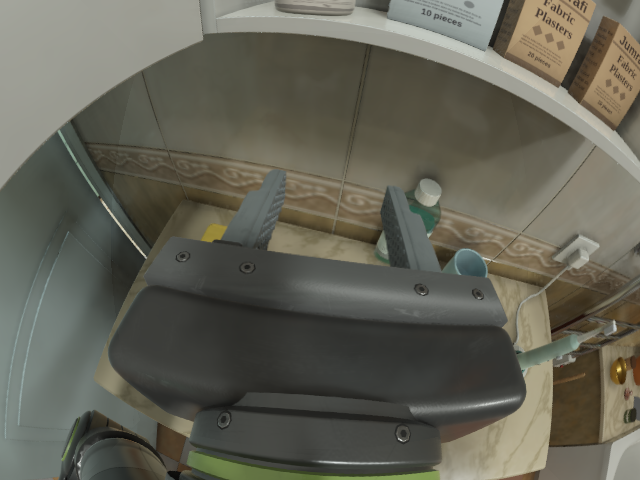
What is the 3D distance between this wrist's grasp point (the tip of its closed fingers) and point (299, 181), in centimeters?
27.5

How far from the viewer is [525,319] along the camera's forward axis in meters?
0.433

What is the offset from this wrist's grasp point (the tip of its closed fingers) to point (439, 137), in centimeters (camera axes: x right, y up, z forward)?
(14.2, 10.0, 13.5)

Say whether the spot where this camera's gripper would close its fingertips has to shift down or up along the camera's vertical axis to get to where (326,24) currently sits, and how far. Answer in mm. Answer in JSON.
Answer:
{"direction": "up", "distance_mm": 98}

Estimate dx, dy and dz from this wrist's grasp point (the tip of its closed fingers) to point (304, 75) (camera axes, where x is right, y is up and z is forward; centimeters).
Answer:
(-2.8, 16.4, 11.2)

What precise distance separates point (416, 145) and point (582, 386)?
62.80 inches

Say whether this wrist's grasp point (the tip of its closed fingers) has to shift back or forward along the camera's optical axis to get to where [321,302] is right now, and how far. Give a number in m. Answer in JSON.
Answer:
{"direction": "back", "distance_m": 0.095}

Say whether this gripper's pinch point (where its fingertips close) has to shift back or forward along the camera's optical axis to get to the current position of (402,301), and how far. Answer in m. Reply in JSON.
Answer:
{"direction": "back", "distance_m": 0.092}

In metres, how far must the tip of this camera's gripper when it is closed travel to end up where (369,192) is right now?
0.260

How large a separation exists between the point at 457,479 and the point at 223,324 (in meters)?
0.494

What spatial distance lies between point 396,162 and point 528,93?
23.4 cm

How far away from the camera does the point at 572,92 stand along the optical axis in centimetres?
14.6

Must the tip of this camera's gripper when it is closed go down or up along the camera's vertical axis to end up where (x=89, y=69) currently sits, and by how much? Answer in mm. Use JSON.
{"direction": "up", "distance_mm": 44}

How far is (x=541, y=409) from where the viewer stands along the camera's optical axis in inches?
12.69

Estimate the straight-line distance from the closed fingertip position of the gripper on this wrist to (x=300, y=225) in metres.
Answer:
0.366

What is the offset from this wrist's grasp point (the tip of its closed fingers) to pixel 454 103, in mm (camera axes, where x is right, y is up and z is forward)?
(146, 128, 92)

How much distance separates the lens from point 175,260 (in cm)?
7.1

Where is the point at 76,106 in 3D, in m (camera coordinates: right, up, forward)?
(-0.105, 0.058, 0.070)

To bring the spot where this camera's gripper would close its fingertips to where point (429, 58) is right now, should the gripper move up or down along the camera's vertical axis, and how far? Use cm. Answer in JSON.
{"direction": "up", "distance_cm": 7.8}

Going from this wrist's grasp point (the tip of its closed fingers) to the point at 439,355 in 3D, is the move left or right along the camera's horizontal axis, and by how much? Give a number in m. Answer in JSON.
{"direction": "right", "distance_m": 0.019}
